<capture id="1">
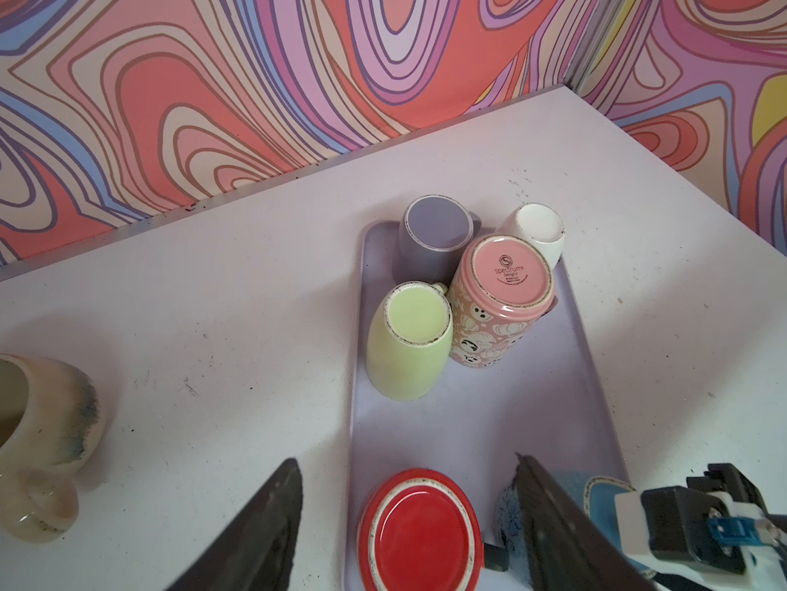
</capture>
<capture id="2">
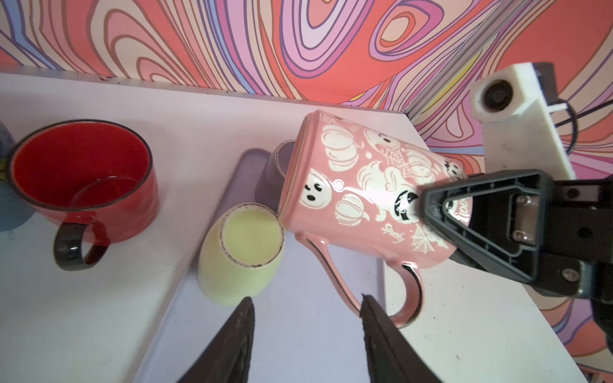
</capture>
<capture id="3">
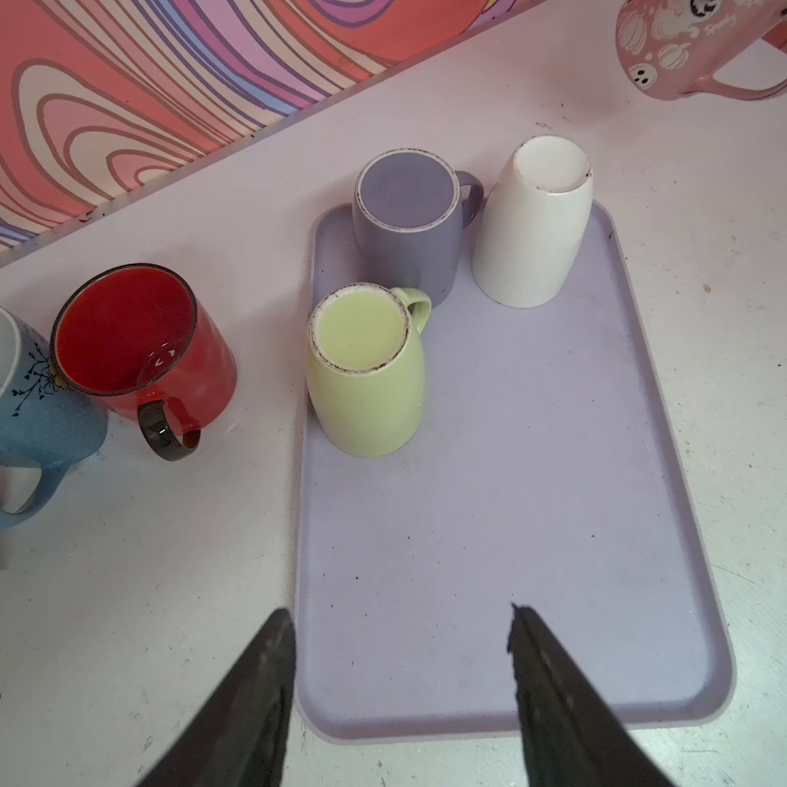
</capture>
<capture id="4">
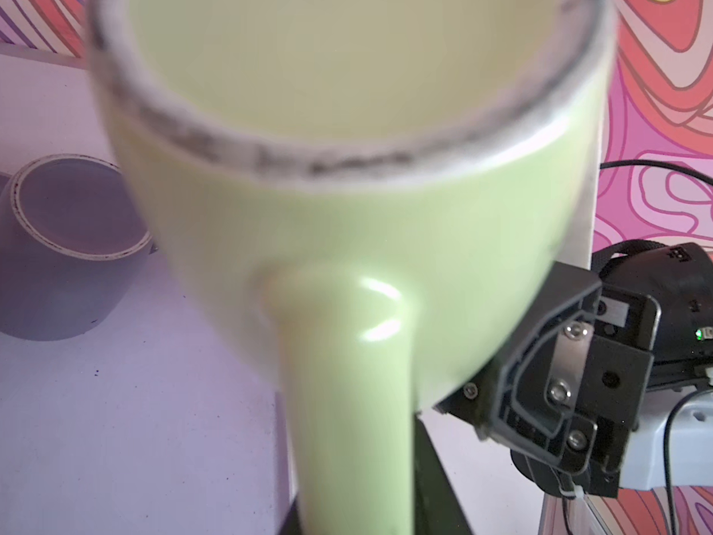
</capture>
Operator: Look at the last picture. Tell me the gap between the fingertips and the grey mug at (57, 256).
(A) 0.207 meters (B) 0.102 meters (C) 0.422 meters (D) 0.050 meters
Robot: (A) 0.207 meters
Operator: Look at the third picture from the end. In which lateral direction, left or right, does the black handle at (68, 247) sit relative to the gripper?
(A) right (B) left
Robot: (B) left
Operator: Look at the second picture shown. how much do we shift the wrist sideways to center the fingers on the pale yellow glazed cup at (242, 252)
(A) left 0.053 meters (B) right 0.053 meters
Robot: (A) left 0.053 meters
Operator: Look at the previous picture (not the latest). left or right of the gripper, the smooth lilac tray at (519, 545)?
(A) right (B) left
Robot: (A) right
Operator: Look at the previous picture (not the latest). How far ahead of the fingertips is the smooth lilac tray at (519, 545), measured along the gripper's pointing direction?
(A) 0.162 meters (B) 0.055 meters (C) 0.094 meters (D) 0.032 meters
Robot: (A) 0.162 meters
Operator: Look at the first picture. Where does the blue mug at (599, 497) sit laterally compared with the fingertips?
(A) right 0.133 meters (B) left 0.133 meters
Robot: (A) right 0.133 meters
